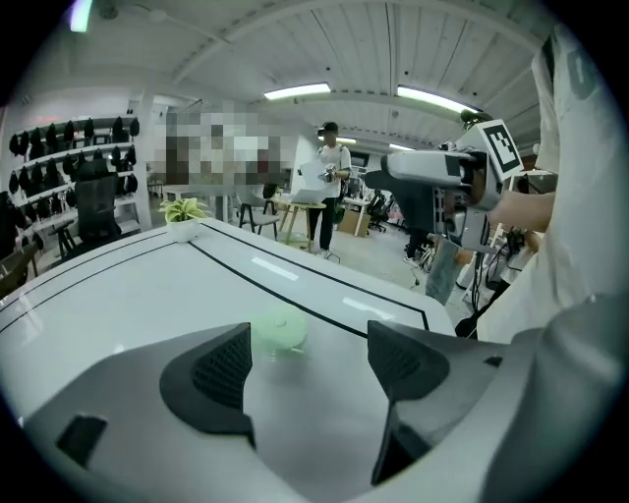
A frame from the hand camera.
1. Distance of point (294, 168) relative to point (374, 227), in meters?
Around 3.089 meters.
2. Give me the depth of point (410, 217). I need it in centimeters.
Depth: 18.6 centimeters.
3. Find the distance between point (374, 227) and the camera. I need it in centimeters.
The camera is 425.1 centimeters from point (374, 227).
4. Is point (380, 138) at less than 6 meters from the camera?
Yes.
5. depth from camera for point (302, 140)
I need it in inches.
I'd estimate 158.8 inches.
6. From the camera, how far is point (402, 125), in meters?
Its depth is about 2.699 meters.
